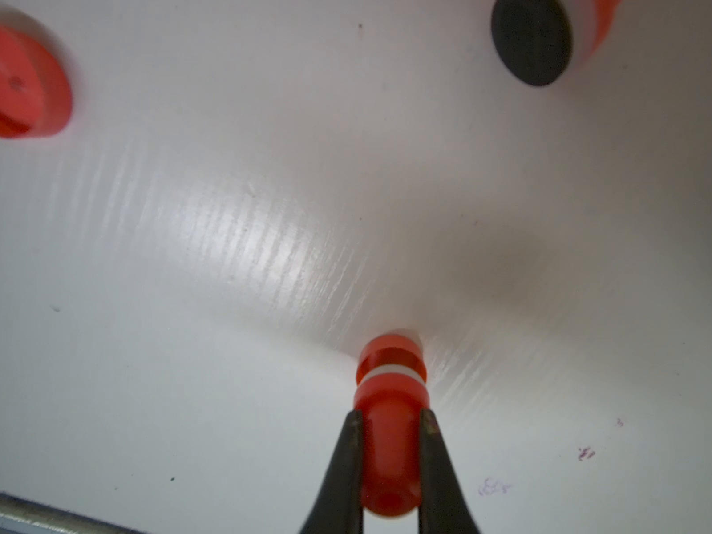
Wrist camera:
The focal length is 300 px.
Of the point at x=360, y=434 and the point at x=393, y=358, nearest the camera position is the point at x=360, y=434.
The estimated distance from the point at x=85, y=418 to the point at x=293, y=291 is 9.9 centimeters.
From the camera's viewpoint, the closer of the point at x=293, y=291 and the point at x=231, y=68 is the point at x=231, y=68.
Of the point at x=518, y=234 and the point at x=85, y=418, the shallower in depth is the point at x=518, y=234.
